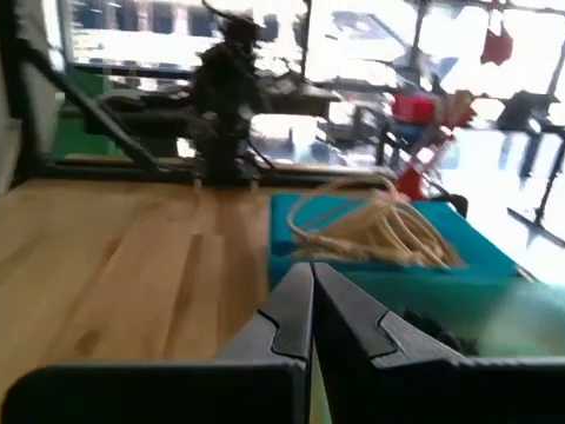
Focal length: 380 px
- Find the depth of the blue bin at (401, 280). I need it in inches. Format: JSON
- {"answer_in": 13.5}
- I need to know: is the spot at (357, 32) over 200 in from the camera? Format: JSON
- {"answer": false}
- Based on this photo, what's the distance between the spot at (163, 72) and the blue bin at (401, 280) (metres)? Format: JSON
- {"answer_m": 3.674}
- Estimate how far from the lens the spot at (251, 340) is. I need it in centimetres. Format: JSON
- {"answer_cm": 6.3}
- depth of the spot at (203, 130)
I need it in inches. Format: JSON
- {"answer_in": 23.1}
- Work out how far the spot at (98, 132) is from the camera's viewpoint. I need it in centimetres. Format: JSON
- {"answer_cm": 69.8}
